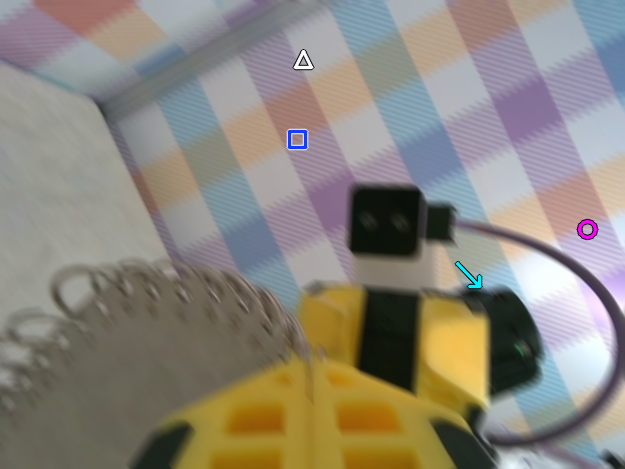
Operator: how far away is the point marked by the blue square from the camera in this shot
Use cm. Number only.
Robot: 68.5
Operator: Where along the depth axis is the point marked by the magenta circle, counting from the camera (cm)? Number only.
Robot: 64.2
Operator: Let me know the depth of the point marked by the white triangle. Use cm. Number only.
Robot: 67.5
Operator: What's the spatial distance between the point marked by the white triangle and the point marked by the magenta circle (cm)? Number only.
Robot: 56.9
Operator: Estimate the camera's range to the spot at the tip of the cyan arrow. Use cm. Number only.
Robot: 66.9
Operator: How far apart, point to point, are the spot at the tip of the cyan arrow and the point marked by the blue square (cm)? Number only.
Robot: 41.3
